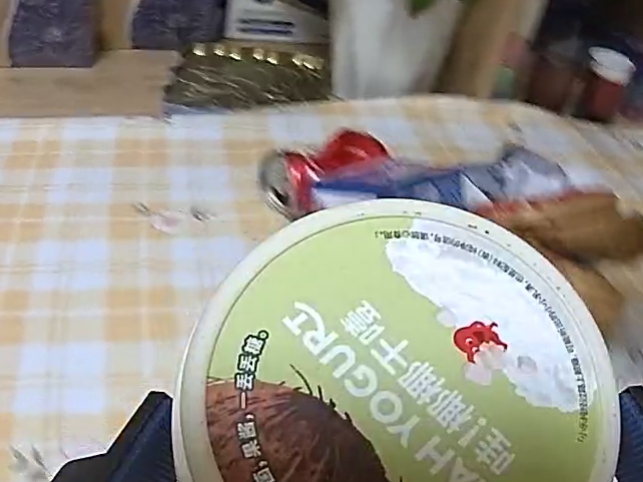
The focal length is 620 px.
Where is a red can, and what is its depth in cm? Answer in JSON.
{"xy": [287, 178], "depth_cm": 48.4}
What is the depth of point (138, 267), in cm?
42.0
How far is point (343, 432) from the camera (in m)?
0.092
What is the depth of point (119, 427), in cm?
31.2
